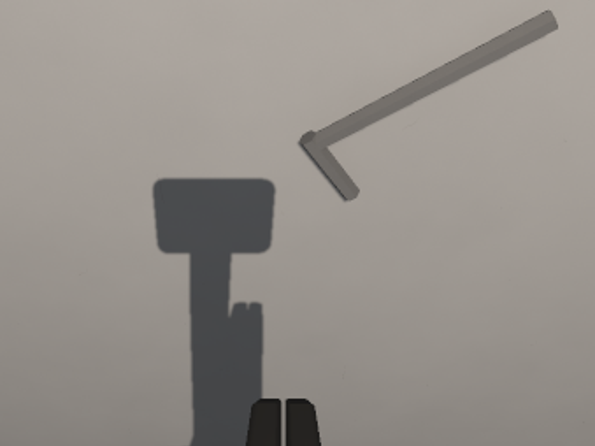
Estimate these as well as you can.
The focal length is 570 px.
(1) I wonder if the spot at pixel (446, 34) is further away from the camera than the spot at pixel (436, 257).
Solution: no
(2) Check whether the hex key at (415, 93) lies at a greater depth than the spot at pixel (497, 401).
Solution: no
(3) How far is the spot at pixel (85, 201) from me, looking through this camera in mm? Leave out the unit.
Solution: 228
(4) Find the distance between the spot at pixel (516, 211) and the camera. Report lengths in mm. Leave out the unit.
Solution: 235
